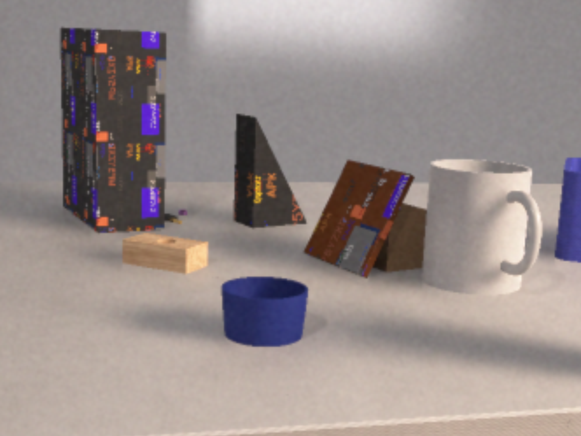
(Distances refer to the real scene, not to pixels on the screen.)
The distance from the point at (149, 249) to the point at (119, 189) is 15.3cm.
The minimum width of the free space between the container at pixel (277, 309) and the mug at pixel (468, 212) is 17.1cm.
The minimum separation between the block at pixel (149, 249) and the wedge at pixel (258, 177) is 17.0cm.
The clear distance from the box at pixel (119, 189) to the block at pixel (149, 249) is 10.5cm.
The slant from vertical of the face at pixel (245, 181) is 0 deg.
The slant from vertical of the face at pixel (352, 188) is 28 deg.
